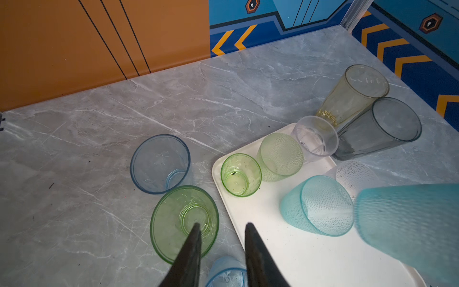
Input: Would the gripper's fingertips need to travel 4.6 inches or less in a straight line to reach the small green cup near (240, 175)? (Y/N)
Output: N.
Input: Which lateral side of the fingertips, as seen in the photo, is the dotted pale green cup near (281, 156) on?
Output: Right.
